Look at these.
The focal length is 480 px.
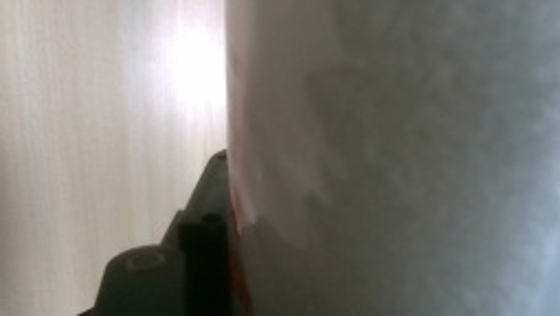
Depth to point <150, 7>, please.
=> 23.5 centimetres
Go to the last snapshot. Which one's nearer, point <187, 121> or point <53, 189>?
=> point <53, 189>
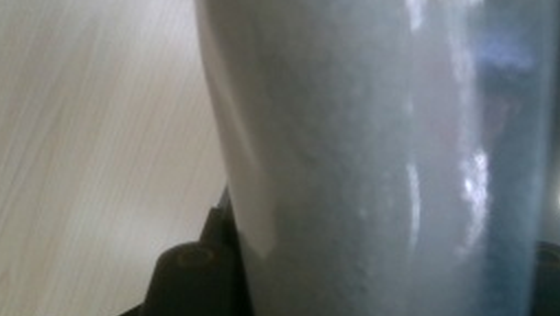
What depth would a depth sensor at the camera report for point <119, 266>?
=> 41.4 centimetres
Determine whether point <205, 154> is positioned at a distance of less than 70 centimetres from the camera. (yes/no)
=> yes
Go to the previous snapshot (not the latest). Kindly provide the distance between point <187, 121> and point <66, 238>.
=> 9.4 centimetres
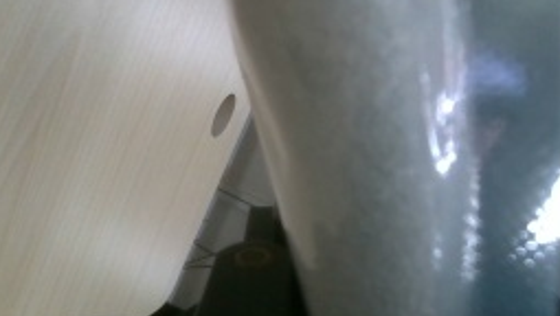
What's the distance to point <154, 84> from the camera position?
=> 34.9 centimetres
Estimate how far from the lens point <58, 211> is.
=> 30.6 centimetres
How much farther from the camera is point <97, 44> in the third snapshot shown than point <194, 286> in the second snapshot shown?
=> 19.9 centimetres
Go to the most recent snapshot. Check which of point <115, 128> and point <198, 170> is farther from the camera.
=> point <198, 170>
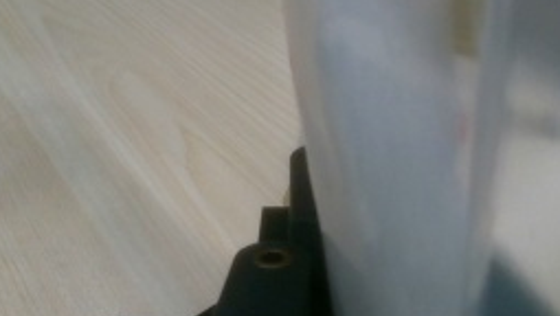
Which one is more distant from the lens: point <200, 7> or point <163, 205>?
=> point <200, 7>
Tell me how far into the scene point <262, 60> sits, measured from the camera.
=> 35.9 centimetres
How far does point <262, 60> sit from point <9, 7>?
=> 18.6 centimetres
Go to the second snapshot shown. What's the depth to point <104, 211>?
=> 34.6 centimetres
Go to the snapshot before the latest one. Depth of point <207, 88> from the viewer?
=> 44.4 centimetres
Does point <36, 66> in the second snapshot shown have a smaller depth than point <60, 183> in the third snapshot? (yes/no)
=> yes
